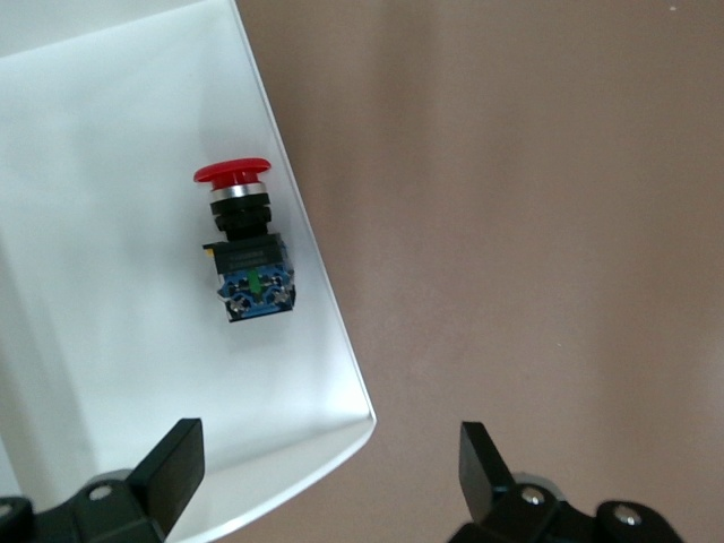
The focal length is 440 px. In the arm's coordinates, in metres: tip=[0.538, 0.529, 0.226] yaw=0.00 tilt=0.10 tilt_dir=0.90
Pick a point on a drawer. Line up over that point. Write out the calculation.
Drawer: at (102, 373)
Going straight down, the gripper lands at: (335, 372)
Error right in the picture ≈ -0.130 m
Error up in the picture ≈ 0.002 m
Picture right, in the arm's axes = (cos(yaw), sin(yaw)) = (cos(0.00), sin(0.00)) = (1.000, 0.000)
Picture up, in the arm's axes = (-sin(yaw), cos(yaw)) = (0.000, 1.000)
Move = error right × picture right + error up × picture up = -0.130 × (1.000, 0.000) + 0.002 × (0.000, 1.000) = (-0.130, 0.002) m
Target = tip + move = (0.538, 0.529) + (-0.130, 0.002) = (0.408, 0.531) m
Distance to move = √((-0.130)² + 0.002²) = 0.130 m
Lined up to begin with (within 0.02 m)? 0.130 ≥ 0.02, so no
